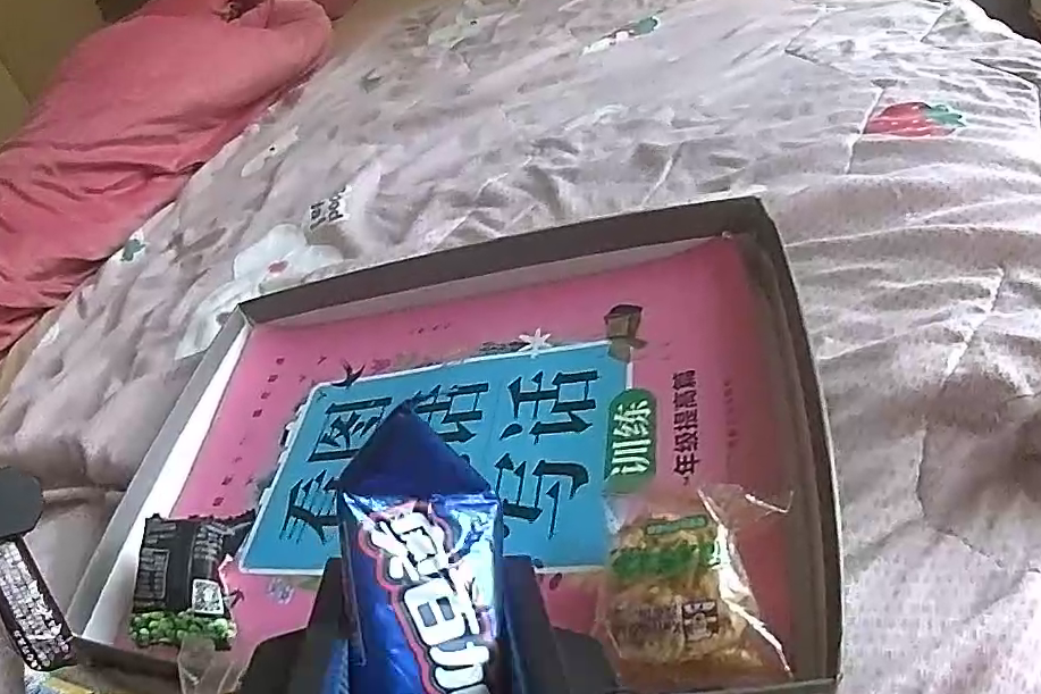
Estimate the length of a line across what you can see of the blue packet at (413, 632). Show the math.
Real size ≈ 2.2 cm
Edge pixels: (349, 637), (498, 627)
Apparent size = √((498 − 349)² + (637 − 627)²) = 149 px
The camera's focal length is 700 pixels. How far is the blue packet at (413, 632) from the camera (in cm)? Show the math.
Depth = focal length × real size / apparent size = 700 × 2.2 / 149 = 10.3 cm
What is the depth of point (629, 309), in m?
0.31
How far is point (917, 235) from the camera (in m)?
0.26
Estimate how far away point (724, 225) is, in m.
0.30
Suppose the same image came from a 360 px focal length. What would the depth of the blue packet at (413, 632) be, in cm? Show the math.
Depth = focal length × real size / apparent size = 360 × 2.2 / 149 = 5.3 cm
